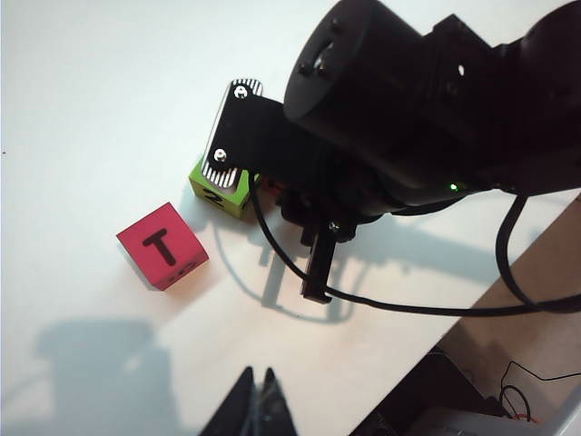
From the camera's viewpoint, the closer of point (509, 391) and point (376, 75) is point (376, 75).
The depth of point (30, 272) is 366 mm.
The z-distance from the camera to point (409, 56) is 159 mm.
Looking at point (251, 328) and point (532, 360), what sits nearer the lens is point (251, 328).
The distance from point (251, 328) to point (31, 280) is 198 mm.
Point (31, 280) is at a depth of 364 mm.
